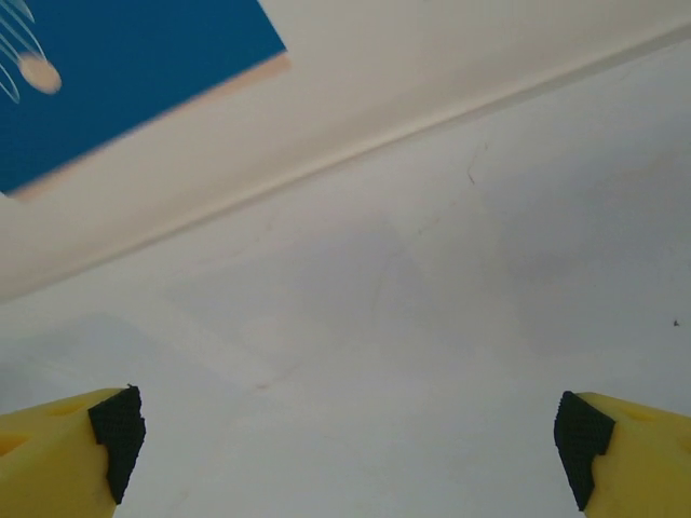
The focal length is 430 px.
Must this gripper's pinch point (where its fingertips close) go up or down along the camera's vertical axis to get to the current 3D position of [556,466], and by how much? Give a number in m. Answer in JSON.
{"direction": "down", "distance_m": 0.081}

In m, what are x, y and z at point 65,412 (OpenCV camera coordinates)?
(-0.051, 0.028, 0.077)

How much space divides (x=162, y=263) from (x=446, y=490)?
1.366 ft

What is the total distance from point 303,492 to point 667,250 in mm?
287

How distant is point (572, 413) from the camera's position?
3.49 inches

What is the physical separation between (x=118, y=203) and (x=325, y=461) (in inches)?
17.13

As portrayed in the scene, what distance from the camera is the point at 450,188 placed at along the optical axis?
0.38m

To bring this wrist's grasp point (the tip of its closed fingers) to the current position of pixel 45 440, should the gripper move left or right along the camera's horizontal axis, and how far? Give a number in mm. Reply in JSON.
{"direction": "left", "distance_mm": 49}

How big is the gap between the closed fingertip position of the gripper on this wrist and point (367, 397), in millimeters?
222

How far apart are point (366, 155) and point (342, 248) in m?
0.12

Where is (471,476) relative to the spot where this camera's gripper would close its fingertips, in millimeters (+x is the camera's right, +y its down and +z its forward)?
(74, 95, 154)

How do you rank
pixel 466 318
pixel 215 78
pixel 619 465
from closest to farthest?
pixel 619 465 → pixel 466 318 → pixel 215 78

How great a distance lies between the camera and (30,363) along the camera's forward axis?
533mm

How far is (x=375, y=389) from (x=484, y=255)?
0.430ft

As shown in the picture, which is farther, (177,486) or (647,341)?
(177,486)

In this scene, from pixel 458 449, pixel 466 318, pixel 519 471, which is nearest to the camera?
pixel 519 471

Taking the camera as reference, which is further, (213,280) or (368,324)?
(213,280)

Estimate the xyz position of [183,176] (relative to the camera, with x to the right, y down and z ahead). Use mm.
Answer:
(-194, -100, 513)

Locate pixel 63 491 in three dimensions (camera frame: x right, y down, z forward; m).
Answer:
(-0.047, 0.039, 0.071)

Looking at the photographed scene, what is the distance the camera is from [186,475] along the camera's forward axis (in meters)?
0.34

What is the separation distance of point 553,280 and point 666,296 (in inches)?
2.50

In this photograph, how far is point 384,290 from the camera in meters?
0.35

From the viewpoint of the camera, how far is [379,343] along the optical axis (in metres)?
0.33

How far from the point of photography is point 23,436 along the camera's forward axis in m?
0.07

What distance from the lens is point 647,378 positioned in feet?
0.77

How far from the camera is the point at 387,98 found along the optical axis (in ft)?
1.42
